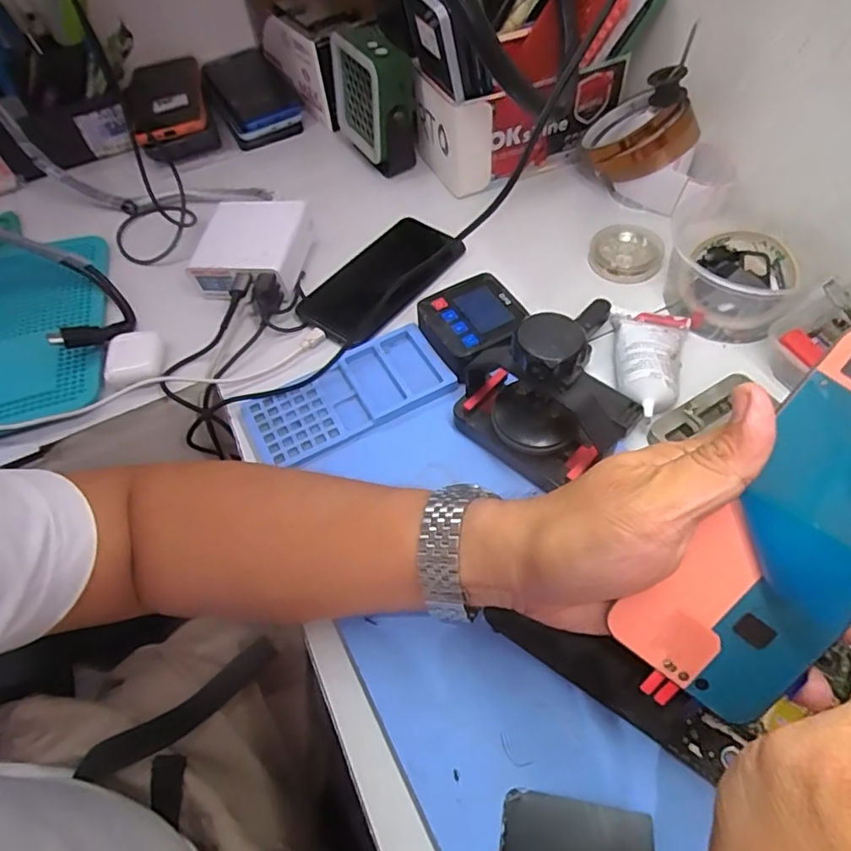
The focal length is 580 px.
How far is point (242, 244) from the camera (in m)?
0.498
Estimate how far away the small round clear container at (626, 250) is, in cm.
50.5
